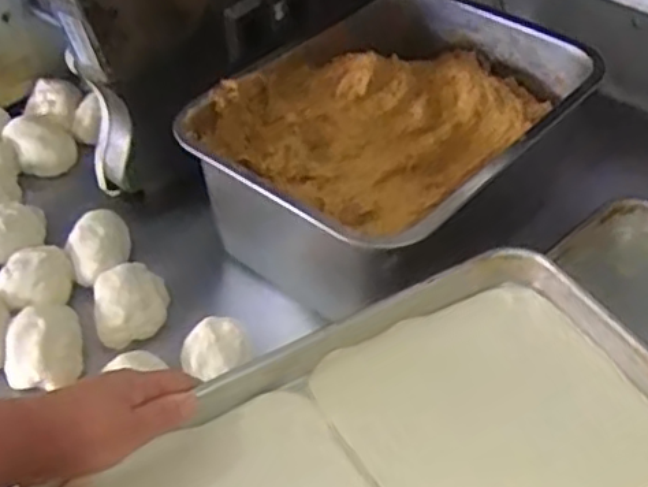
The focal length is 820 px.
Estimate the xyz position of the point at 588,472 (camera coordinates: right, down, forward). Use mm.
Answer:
(165, 143, 502)

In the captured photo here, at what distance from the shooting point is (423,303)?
1.942ft

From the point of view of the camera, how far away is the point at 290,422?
20.88 inches

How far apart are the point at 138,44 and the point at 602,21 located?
57.0 cm

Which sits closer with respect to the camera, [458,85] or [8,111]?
[458,85]

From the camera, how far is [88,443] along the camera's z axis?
1.512 feet

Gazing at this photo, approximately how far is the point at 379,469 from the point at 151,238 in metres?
0.441

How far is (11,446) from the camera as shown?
44.7 cm

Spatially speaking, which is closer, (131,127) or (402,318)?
(402,318)

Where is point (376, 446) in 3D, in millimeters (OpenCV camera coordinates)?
(34, 130, 519)

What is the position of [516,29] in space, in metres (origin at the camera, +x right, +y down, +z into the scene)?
(0.193, -0.215, 0.830)

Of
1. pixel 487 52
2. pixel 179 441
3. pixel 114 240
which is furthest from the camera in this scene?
pixel 487 52

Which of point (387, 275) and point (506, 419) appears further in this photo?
point (387, 275)

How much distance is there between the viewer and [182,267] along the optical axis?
0.850 metres

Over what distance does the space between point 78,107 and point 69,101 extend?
0.012 metres

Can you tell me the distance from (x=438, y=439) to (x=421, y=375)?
5.0 centimetres

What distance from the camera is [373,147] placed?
77.8 cm

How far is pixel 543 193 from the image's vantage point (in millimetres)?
850

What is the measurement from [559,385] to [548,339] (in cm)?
3.7

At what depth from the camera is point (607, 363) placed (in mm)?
553

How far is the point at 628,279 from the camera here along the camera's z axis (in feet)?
2.185

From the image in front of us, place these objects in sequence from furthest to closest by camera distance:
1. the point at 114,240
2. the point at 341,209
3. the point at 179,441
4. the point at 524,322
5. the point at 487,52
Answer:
1. the point at 487,52
2. the point at 114,240
3. the point at 341,209
4. the point at 524,322
5. the point at 179,441

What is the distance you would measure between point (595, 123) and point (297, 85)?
0.408m
